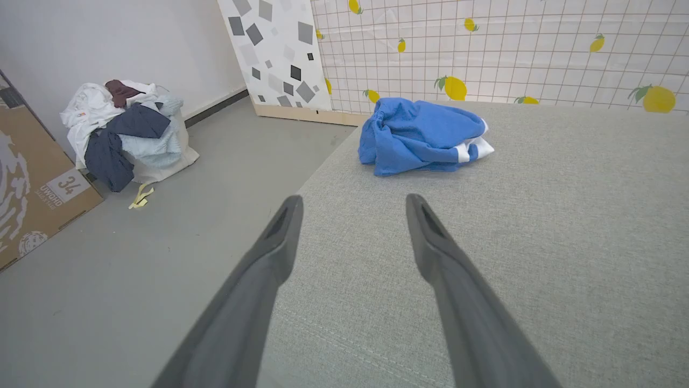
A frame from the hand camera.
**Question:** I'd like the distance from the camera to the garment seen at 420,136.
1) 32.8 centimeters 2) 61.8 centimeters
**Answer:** 1

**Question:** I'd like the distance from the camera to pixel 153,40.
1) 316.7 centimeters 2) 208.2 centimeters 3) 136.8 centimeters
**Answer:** 3

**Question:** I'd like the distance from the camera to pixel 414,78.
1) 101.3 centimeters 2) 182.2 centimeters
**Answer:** 1

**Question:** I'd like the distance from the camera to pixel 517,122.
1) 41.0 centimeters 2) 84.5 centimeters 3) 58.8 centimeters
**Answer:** 1

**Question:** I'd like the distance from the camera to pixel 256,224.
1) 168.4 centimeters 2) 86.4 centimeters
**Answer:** 2

